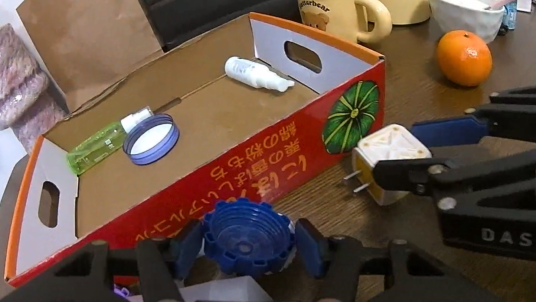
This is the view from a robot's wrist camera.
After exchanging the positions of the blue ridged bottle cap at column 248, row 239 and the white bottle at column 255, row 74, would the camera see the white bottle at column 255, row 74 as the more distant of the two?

no

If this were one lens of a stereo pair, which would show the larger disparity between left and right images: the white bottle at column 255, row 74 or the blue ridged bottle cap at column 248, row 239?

the blue ridged bottle cap

